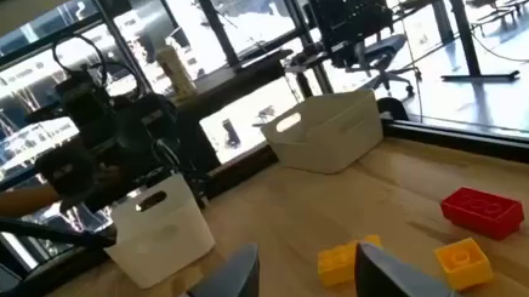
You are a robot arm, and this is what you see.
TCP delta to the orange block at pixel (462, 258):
Right by 14 cm, down by 10 cm, forward by 17 cm
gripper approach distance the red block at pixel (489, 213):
22 cm
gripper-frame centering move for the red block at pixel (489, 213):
Right by 18 cm, down by 8 cm
